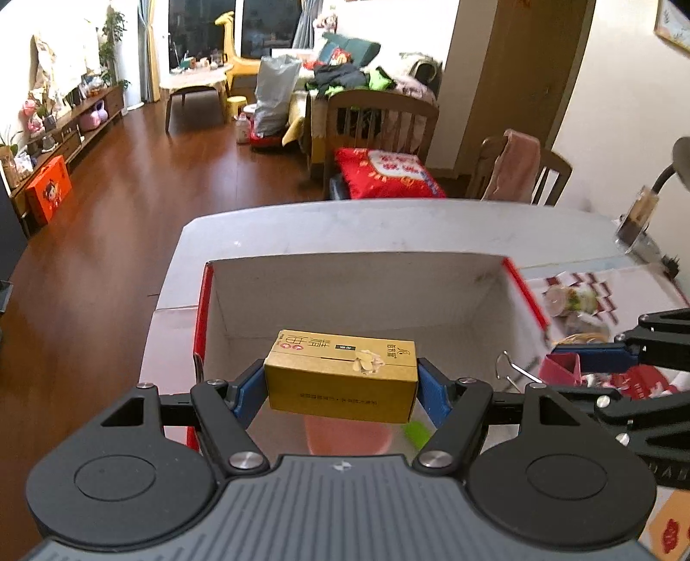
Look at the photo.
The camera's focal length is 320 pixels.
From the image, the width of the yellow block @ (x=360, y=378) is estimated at 40 millimetres.
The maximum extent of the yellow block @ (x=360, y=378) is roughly 68 millimetres.
